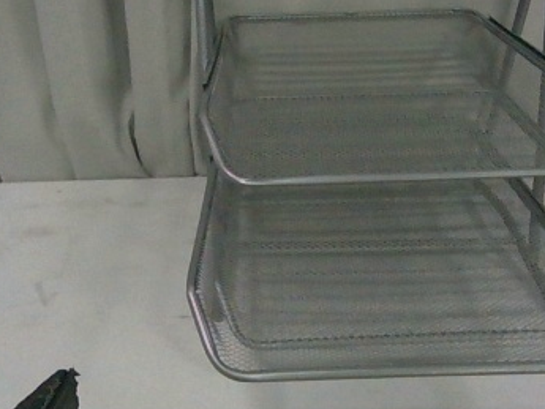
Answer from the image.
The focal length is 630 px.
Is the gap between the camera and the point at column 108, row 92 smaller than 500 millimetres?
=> No.
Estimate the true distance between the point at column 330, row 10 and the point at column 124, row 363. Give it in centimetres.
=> 41.9 centimetres.
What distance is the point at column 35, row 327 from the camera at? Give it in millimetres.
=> 528 millimetres.
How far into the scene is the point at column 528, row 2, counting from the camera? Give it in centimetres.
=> 64.4 centimetres.
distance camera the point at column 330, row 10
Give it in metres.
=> 0.675 metres.
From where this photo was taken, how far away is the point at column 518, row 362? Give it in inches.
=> 13.4 inches.
